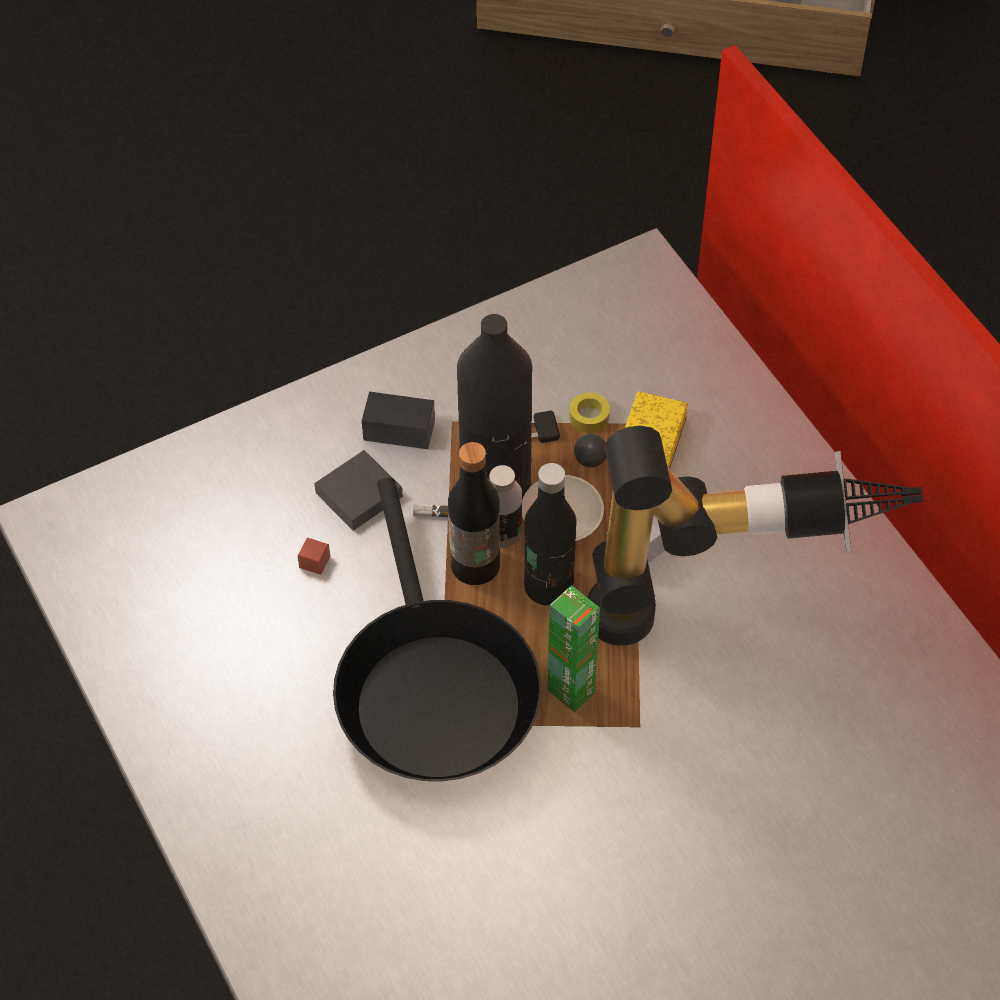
* **point-to-point distance the block at (x=398, y=420)–the bottle at (x=497, y=399) (m):** 0.25
* **range to the bottle at (x=497, y=399) (m):** 2.42
* **pixel (x=494, y=323) distance from the ball at (x=590, y=450) (m):** 0.30
* **pixel (x=477, y=541) camera range (m):** 2.47
* **viewer distance to the pan at (x=434, y=679) (m):** 2.47
* **the ball at (x=590, y=450) camera distance (m):** 2.61
